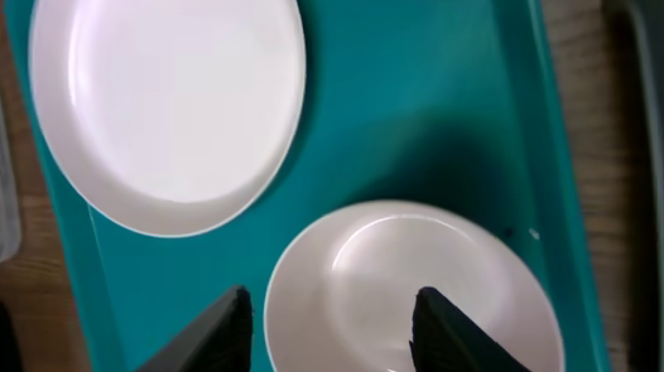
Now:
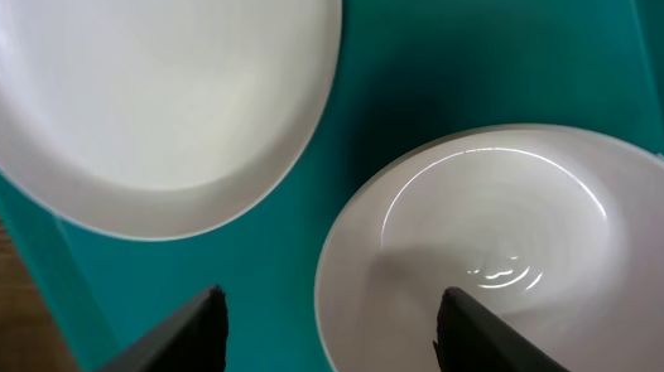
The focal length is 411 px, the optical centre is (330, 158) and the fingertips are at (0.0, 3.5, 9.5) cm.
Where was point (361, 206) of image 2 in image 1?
[315, 237]
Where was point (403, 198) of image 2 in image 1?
[353, 241]
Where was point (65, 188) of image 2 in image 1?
[101, 188]
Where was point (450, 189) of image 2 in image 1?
[386, 241]
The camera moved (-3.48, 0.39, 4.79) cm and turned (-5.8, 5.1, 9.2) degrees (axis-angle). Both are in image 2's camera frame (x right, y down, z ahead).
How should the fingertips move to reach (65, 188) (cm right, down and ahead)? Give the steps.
Match in image 1: (101, 188)
Lens distortion: small
With the camera's turn undone = (101, 188) rotated by (5.8, -5.1, -9.2) degrees = (57, 188)
Disparity in x = 57 - 65 = -8 px, too small to triangulate
Estimated depth: about 19.1 cm
Right of the camera: about -12.5 cm
Down from the camera: about 1.4 cm
From the fingertips = (right, down, depth) - fingertips = (-12.5, 1.4, 19.1) - (0.0, 3.5, 9.5) = (-12.5, -2.1, 9.6) cm
Between the fingers? no
